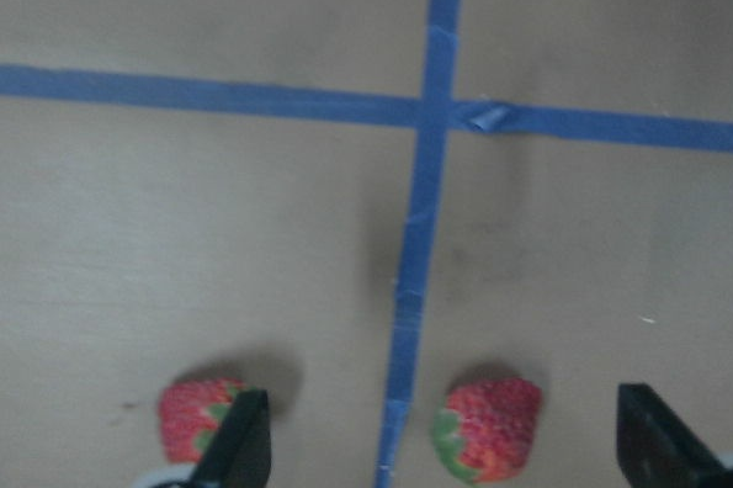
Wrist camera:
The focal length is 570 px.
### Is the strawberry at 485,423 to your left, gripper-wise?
Nope

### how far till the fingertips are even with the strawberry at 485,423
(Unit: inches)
Around 0.6 inches to go.

